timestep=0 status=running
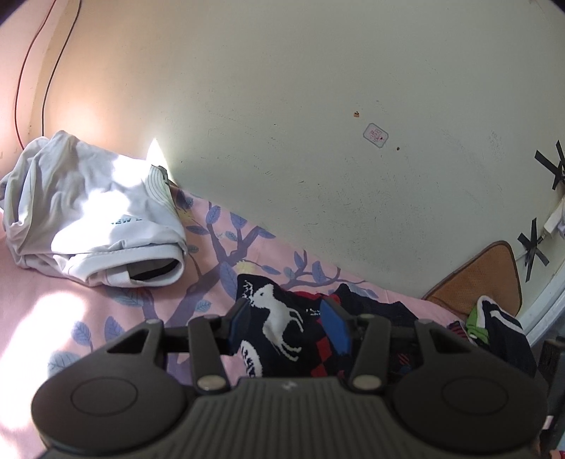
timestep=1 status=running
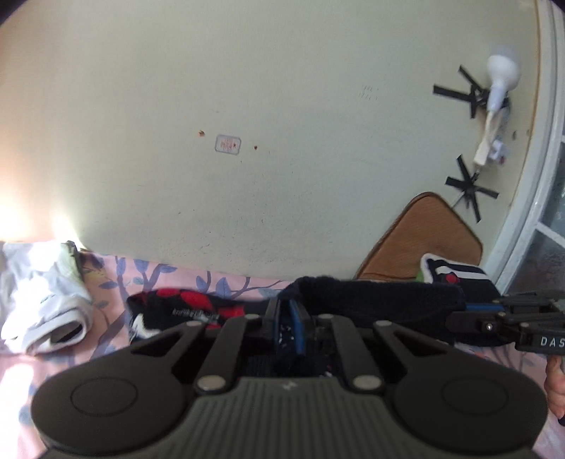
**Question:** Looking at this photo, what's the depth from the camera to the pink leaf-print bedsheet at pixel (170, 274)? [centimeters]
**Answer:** 36.6 centimetres

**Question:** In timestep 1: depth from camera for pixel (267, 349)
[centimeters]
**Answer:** 9.0 centimetres

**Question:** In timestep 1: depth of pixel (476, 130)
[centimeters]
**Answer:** 44.1 centimetres

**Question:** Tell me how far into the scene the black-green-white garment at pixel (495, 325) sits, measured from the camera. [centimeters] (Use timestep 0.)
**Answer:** 39.1 centimetres

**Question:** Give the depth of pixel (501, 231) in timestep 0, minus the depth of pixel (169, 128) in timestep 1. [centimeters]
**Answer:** 8.2 centimetres

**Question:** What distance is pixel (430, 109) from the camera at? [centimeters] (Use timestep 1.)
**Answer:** 40.1 centimetres

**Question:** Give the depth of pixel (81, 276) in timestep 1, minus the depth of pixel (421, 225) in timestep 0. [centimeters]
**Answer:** -15.4 centimetres

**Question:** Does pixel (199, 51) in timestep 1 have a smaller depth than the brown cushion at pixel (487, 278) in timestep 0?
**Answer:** Yes

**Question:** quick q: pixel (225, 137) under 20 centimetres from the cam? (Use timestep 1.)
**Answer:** No

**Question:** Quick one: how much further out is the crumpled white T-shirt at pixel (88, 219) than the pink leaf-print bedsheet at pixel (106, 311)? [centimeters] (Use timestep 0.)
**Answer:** 3.4 centimetres

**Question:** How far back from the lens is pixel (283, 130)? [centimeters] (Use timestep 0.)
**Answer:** 32.7 centimetres

